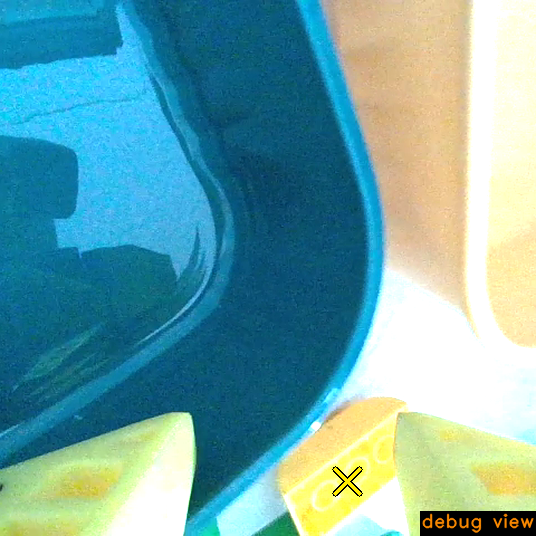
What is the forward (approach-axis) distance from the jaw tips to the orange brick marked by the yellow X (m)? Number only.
0.053
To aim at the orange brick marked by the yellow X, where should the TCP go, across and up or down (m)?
right by 0.022, down by 0.082
